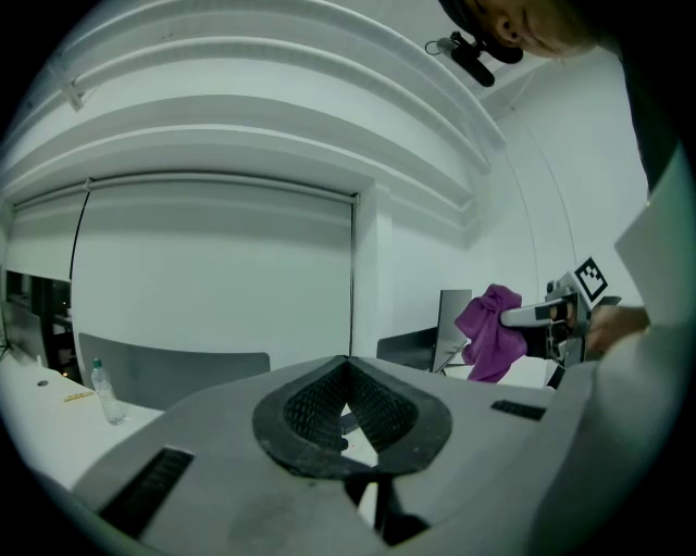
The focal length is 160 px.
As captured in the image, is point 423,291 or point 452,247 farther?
point 452,247

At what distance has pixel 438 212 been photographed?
1083 millimetres

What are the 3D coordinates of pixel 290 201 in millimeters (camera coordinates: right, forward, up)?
(-298, 807, 401)

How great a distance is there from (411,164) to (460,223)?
71.6 cm

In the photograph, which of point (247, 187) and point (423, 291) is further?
point (423, 291)

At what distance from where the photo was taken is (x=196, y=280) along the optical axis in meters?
0.59

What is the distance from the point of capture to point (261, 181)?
712mm

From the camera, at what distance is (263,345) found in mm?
700

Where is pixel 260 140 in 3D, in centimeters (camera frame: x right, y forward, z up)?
(-37.6, 54.4, 59.4)

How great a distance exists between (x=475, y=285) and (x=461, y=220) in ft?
1.91

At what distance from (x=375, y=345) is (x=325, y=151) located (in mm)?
967

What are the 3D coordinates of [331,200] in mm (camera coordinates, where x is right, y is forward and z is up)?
(-92, 911, 448)

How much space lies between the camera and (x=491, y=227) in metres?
1.08

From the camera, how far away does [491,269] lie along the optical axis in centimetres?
109.2

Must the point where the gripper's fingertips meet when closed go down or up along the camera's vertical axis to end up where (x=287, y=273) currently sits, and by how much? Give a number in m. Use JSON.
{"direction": "up", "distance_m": 0.069}

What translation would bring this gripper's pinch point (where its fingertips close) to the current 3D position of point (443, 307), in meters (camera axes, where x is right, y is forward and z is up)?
(0.368, 0.469, -0.071)

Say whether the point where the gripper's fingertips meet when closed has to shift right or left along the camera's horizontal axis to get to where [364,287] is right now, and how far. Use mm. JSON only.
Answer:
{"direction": "right", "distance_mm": 85}

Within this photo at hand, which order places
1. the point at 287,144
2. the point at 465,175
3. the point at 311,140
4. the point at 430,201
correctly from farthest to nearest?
the point at 465,175 → the point at 430,201 → the point at 311,140 → the point at 287,144

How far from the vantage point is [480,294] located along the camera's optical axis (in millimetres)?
1156

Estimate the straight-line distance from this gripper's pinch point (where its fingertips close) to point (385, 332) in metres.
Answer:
0.69

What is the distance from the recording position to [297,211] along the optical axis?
0.82m

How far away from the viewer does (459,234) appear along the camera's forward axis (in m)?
1.20

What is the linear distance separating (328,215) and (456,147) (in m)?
0.86

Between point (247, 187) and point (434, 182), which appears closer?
point (247, 187)

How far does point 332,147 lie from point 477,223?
1.31 m

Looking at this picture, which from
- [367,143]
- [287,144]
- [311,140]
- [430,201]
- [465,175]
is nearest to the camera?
[287,144]

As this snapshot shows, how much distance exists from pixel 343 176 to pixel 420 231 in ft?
1.86
